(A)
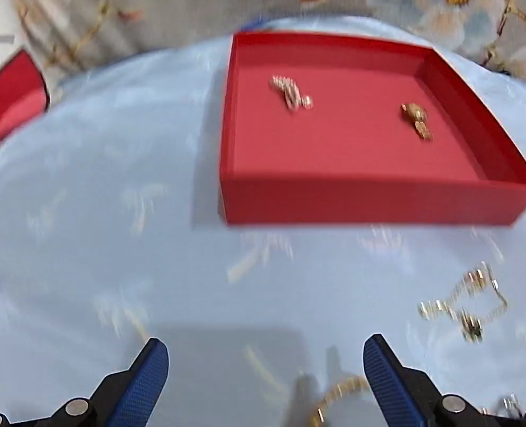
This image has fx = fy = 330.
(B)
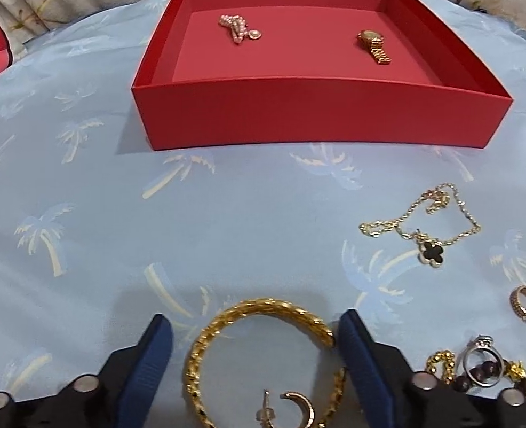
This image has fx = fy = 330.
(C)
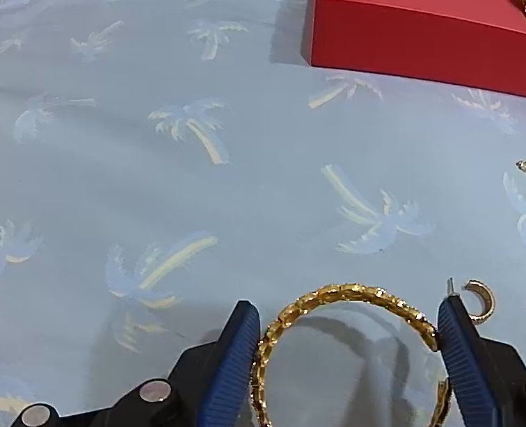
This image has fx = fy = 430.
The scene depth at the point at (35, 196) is 17.9 cm.
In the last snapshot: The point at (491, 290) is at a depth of 14.6 cm.
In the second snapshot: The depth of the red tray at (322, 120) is 18.3 cm.
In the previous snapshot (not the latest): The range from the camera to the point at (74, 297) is 12.8 cm.
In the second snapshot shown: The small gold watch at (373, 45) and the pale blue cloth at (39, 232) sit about 29.9 cm from each other.
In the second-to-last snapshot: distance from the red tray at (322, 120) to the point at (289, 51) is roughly 12.2 cm
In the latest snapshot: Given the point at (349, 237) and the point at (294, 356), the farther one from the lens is the point at (349, 237).
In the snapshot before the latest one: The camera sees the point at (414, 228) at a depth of 15.4 cm.
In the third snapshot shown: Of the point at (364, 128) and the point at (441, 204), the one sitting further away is the point at (364, 128).
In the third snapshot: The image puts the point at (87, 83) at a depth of 23.5 cm.
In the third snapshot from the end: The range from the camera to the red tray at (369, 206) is 19.8 cm.
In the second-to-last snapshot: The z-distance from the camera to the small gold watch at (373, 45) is 26.1 cm.
